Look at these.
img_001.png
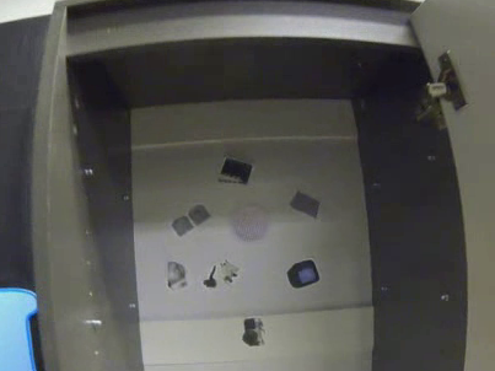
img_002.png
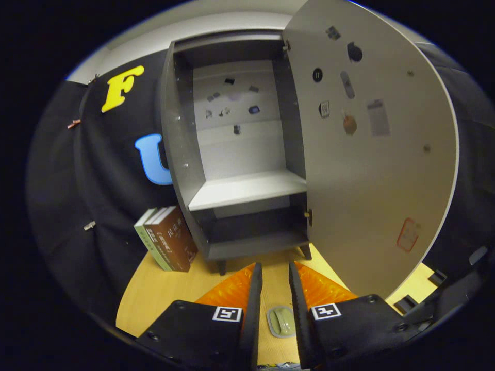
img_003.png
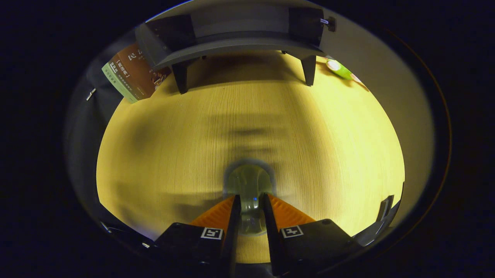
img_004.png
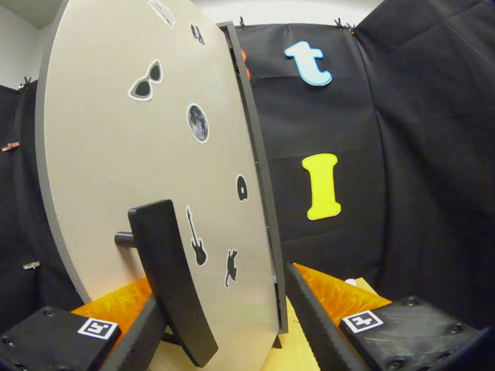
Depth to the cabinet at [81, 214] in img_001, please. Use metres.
~0.356 metres
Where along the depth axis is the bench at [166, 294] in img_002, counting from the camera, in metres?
~0.442 metres
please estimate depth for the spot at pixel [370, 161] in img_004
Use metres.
~0.962 metres
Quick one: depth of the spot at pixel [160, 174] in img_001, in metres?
~0.591 metres
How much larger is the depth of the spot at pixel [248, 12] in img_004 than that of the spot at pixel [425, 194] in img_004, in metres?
~0.141 metres
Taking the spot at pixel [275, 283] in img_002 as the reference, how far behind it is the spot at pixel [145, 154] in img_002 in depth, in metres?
~0.292 metres
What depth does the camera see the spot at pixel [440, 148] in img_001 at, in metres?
~0.377 metres
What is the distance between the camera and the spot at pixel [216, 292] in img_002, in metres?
~0.088 metres
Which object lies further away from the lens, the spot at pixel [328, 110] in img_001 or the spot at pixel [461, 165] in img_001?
the spot at pixel [328, 110] in img_001
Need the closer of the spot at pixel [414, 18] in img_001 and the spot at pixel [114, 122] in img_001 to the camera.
the spot at pixel [414, 18] in img_001
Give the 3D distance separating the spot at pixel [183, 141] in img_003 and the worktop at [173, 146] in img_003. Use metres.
~0.021 metres
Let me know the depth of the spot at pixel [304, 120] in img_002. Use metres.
~0.364 metres
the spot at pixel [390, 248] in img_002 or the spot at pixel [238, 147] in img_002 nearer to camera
the spot at pixel [390, 248] in img_002
